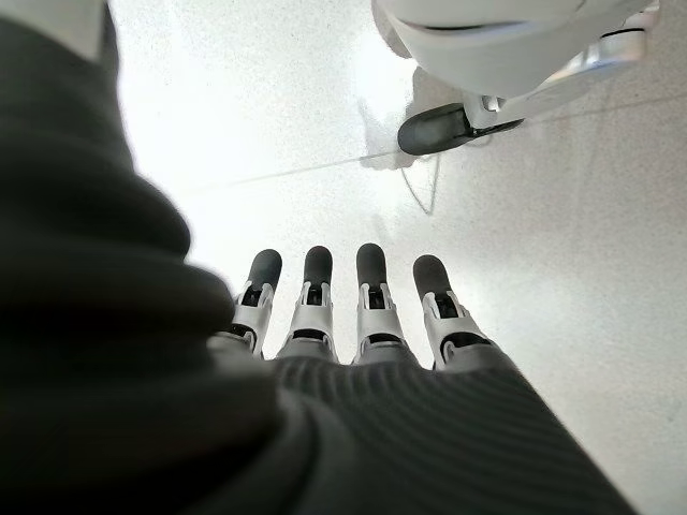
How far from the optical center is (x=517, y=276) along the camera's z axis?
51.0cm

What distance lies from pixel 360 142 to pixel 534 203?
0.913ft

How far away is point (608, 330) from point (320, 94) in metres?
0.585

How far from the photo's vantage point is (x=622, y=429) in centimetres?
52.7

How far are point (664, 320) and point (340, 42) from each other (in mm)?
643

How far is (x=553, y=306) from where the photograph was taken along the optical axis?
50.8 centimetres

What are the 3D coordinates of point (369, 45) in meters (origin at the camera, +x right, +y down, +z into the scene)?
(0.079, -0.324, 0.479)

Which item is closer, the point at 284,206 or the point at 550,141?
the point at 550,141

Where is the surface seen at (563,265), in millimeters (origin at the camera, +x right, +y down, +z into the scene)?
(375, 6, 489)

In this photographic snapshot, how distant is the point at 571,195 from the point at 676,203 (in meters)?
0.131

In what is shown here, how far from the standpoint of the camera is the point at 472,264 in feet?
1.718

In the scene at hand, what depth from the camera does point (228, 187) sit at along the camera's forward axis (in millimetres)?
599

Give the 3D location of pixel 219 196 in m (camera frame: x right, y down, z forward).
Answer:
(-0.186, -0.123, 0.607)

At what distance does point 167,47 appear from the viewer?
1.818ft

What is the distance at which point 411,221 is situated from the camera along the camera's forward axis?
53.1 centimetres

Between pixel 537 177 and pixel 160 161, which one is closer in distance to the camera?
pixel 537 177

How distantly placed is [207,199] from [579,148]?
0.601 meters

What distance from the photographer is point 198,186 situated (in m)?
0.612

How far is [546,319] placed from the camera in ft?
1.691

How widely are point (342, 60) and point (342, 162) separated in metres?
0.151

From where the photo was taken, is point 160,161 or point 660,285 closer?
point 660,285
